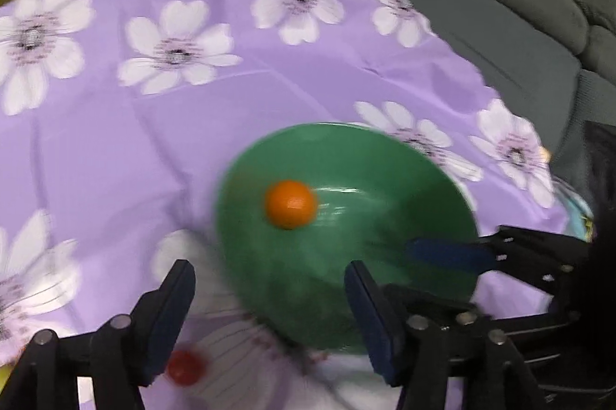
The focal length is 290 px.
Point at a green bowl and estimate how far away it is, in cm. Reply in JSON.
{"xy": [382, 196], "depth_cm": 28.4}
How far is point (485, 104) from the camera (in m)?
0.47
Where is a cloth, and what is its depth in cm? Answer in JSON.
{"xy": [76, 128], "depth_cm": 34.0}
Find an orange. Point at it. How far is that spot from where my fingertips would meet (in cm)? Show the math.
Where the fingertips would meet: at (272, 267), depth ≈ 13.1 cm
Orange: at (291, 204), depth ≈ 24.6 cm
Ahead = object depth - fingertip depth = 24.6 - 13.1 = 11.5 cm
Right of the fingertips ≈ 1.6 cm
Down from the fingertips ≈ -2.4 cm
Total distance = √(ahead² + right² + down²) = √(11.5² + 1.6² + (-2.4)²) = 11.9 cm
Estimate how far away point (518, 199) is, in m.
0.35
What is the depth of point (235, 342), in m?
0.18
